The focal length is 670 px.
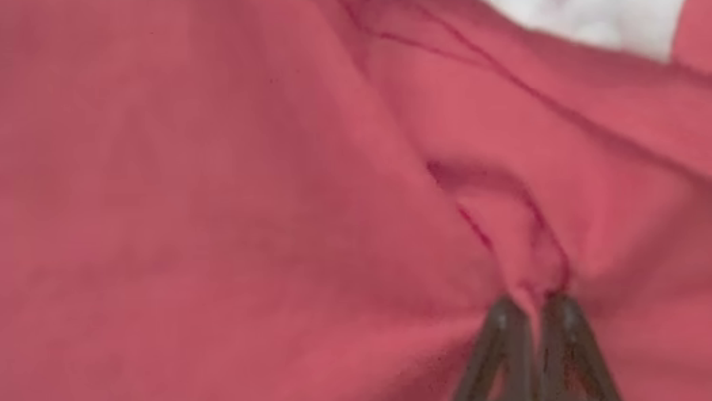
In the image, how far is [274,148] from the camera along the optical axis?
101 millimetres

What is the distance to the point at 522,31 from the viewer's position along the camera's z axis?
93 millimetres

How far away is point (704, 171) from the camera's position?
0.080 metres

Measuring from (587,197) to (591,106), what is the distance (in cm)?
1.2

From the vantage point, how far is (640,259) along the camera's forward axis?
0.283 feet

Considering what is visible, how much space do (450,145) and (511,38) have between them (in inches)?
0.69

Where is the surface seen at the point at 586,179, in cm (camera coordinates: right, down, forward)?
(3.1, -0.3, 8.8)

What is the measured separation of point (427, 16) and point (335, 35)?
13 millimetres

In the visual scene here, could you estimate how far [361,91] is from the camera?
3.88 inches

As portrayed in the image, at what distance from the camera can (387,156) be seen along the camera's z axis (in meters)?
0.097

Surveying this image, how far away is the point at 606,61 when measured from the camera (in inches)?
3.42

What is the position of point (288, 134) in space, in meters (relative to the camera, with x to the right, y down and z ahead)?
(-0.009, -0.009, 0.101)

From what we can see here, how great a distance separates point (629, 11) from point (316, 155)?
0.156 ft

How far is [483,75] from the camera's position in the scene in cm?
9.6

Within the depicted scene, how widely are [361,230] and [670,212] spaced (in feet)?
0.144

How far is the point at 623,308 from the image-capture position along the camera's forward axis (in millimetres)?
88

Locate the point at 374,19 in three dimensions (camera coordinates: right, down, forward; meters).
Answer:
(0.003, -0.027, 0.104)
